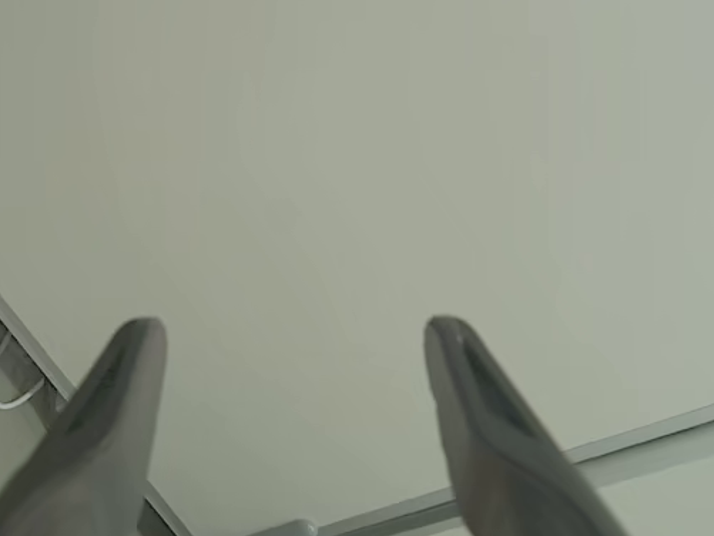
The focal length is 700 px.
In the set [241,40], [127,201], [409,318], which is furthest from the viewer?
[409,318]

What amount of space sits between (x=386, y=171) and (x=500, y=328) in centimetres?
22.9

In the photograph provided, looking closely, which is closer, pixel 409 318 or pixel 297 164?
pixel 297 164

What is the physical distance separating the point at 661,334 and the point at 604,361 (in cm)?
6.8

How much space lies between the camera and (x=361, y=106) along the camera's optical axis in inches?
26.48

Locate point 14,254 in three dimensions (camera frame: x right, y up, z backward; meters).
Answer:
(-0.370, 0.015, -0.736)

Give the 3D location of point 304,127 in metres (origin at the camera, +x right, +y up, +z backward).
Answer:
(-0.051, 0.137, -0.680)

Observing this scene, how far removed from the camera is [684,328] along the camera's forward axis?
0.799 m

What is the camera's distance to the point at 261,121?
2.219 ft

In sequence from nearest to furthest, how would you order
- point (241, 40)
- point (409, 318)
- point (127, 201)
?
point (241, 40) → point (127, 201) → point (409, 318)

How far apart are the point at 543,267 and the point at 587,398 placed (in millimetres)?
193

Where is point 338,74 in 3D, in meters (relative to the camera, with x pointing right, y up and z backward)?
(-0.017, 0.181, -0.658)

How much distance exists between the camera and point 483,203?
0.722m

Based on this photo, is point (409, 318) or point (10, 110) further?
point (409, 318)

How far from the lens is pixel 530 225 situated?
735 millimetres

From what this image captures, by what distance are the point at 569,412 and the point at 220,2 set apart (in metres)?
0.604

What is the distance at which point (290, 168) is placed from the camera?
2.295 feet

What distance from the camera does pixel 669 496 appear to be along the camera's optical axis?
0.919 meters

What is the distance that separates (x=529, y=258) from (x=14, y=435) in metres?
0.629

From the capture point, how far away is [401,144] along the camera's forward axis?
692mm

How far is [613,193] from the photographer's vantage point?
2.363 feet

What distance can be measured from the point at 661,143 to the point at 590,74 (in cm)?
10.4
